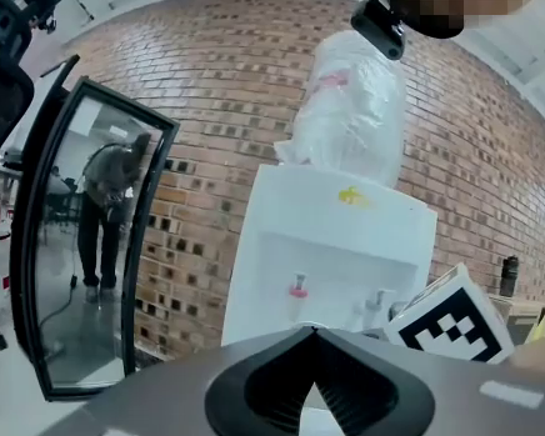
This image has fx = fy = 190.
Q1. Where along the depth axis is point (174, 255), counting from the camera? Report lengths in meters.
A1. 0.699 meters

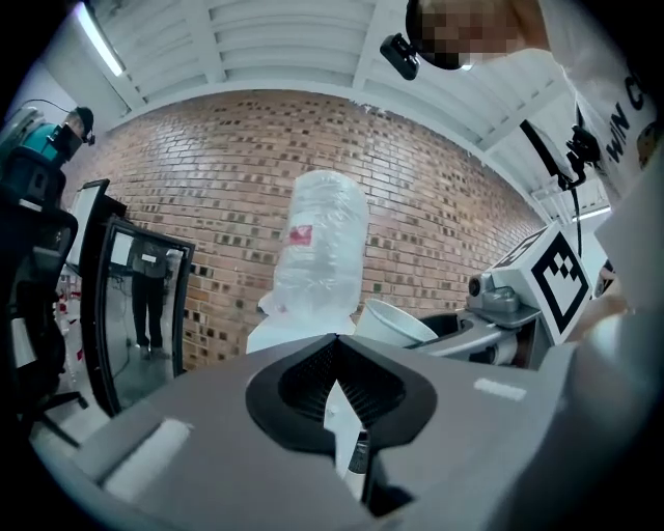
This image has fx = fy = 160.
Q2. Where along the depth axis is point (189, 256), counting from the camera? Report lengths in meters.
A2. 0.511 meters

